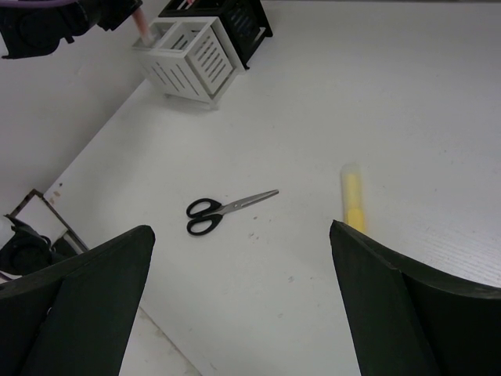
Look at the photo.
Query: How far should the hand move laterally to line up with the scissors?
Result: That's 2.4 cm left.
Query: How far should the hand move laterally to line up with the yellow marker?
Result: That's 13.8 cm right.
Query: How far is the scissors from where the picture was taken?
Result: That's 48.7 cm.
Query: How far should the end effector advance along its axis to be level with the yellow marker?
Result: Still 16.1 cm.
